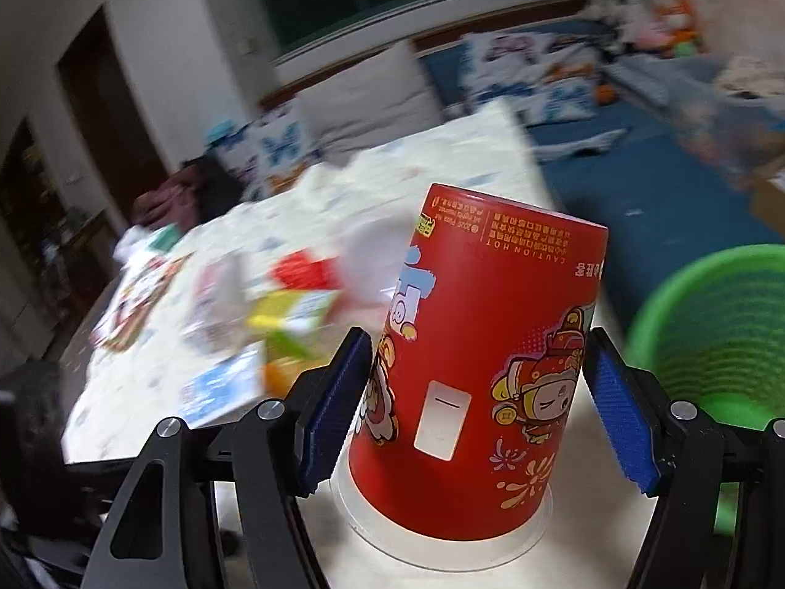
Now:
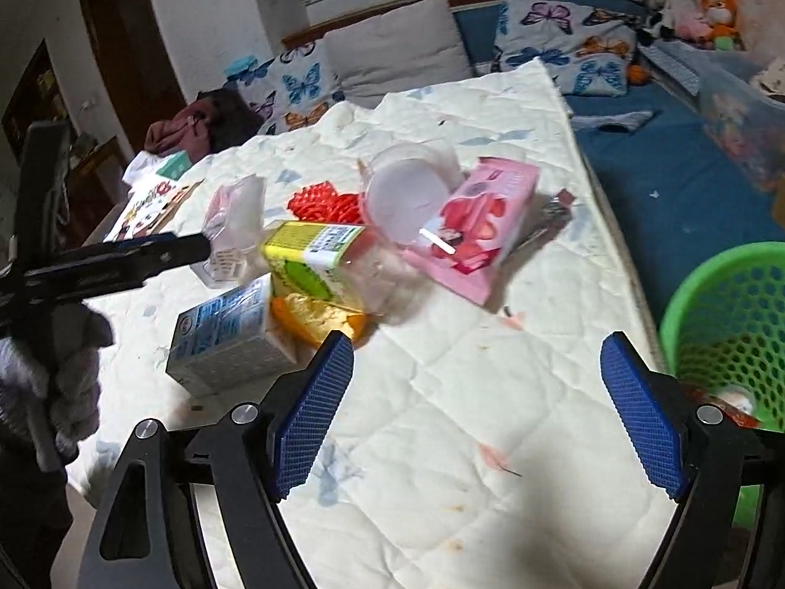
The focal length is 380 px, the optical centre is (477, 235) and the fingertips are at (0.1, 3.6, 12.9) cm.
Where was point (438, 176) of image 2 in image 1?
[407, 232]
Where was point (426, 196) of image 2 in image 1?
[397, 254]
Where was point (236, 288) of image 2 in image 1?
[231, 357]
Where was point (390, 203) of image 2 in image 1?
[363, 264]
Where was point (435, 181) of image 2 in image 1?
[404, 238]
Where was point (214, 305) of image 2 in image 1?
[212, 373]
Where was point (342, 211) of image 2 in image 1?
[321, 276]
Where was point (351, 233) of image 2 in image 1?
[330, 298]
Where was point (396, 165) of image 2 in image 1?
[366, 227]
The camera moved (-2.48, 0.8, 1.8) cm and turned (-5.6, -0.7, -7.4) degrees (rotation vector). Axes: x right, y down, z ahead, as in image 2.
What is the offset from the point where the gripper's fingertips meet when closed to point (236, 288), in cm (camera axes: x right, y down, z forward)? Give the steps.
In image 1: (231, 357)
Lens distortion: too large to triangulate
Depth ≈ 25.2 cm
Right of the camera ≈ -18.8 cm
Down from the camera ≈ 4.2 cm
From the fingertips = (right, down, depth) - fingertips = (-18.8, 4.2, 25.2) - (0.1, 3.6, 12.9) = (-18.9, 0.6, 12.3) cm
Between the fingers? no
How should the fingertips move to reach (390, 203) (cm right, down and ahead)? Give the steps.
In image 1: (363, 264)
Lens distortion: too large to triangulate
Depth ≈ 30.5 cm
Right of the camera ≈ -7.2 cm
Down from the camera ≈ -2.6 cm
From the fingertips = (right, down, depth) - fingertips = (-7.2, -2.6, 30.5) - (0.1, 3.6, 12.9) = (-7.3, -6.2, 17.6) cm
Between the fingers? no
